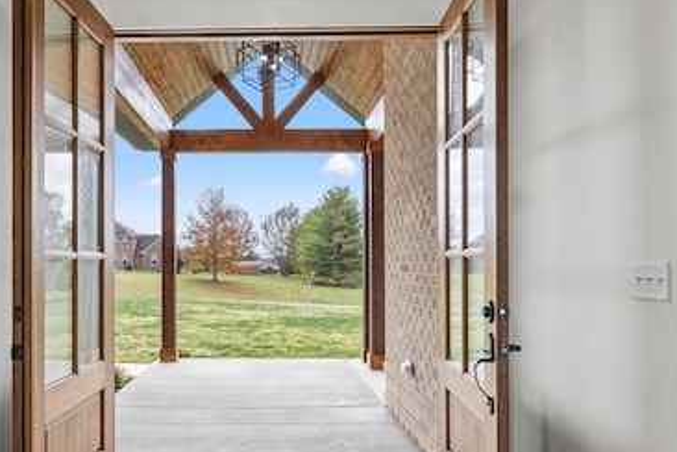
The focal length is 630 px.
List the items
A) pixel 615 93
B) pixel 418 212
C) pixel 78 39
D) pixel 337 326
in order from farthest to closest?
pixel 337 326 > pixel 418 212 > pixel 78 39 > pixel 615 93

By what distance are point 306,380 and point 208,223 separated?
159 inches

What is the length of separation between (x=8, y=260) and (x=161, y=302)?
5.31 meters

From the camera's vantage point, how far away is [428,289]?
4.22 metres

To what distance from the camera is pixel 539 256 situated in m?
2.68

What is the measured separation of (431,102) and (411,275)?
1.30 meters

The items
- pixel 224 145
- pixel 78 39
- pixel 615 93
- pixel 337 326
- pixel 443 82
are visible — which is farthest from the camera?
pixel 337 326

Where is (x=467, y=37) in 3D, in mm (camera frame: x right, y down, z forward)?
(516, -768, 2767)

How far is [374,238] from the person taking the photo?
24.4ft

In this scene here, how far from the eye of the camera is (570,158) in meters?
2.44

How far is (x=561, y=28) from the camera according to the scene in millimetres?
2551

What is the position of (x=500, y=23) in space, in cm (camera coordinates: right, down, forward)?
(54, -69, 232)

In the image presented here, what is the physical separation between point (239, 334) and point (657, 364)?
7449 millimetres

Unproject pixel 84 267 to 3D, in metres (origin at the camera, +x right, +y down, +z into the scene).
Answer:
(-1.10, 0.18, 2.61)

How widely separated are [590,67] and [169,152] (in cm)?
617

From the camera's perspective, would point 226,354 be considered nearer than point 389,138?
No

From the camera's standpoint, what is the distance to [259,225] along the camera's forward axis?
9.86m

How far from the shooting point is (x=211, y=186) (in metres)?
9.83

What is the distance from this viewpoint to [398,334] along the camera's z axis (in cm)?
528

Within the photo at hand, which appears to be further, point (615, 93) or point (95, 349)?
point (95, 349)

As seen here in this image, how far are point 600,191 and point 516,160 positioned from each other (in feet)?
2.39

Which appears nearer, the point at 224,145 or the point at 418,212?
the point at 418,212

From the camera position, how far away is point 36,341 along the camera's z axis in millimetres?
2024
